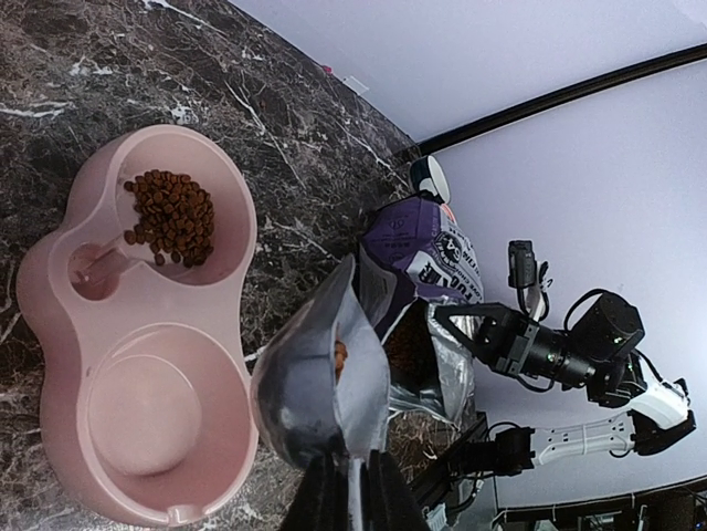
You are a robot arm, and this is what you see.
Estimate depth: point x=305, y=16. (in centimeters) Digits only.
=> 53.0
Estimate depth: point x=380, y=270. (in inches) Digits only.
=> 17.0
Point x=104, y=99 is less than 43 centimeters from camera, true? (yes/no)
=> yes
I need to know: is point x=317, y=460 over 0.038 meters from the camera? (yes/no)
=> yes
